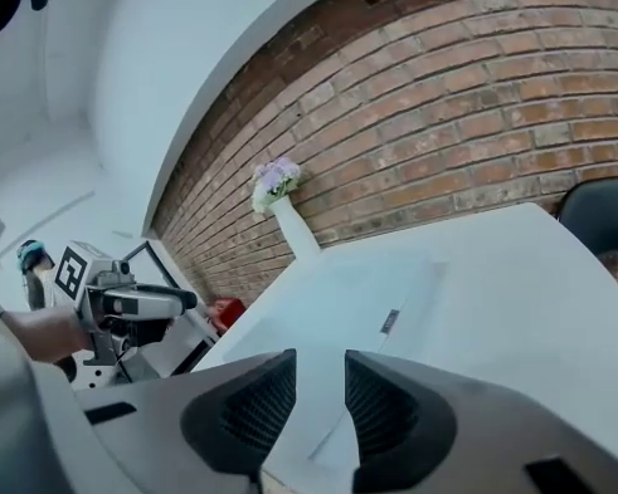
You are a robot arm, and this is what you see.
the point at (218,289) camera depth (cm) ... 157.3
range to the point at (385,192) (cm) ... 52.9
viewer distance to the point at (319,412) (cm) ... 19.8
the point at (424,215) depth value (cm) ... 50.0
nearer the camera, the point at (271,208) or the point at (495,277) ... point at (495,277)
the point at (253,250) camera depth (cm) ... 99.6
